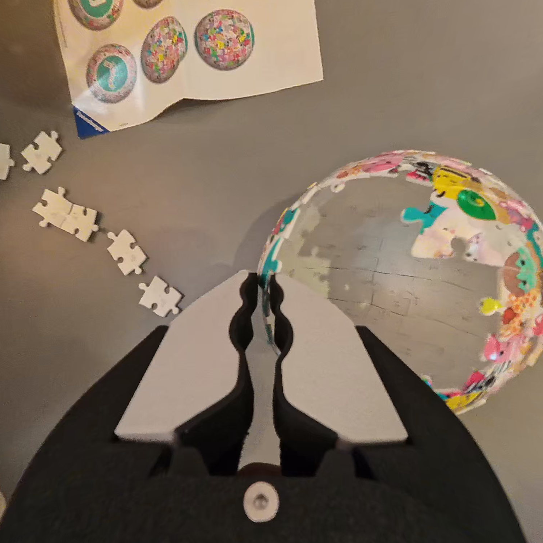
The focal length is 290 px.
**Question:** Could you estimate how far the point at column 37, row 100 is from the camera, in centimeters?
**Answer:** 26.2 centimeters

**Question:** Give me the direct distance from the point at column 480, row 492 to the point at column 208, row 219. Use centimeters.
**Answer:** 22.5 centimeters

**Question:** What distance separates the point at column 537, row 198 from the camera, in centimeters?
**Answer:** 21.3 centimeters

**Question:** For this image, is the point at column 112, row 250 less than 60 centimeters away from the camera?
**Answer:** Yes

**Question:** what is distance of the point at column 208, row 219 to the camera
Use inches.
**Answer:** 9.5 inches

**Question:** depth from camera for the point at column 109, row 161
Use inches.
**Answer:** 9.9 inches

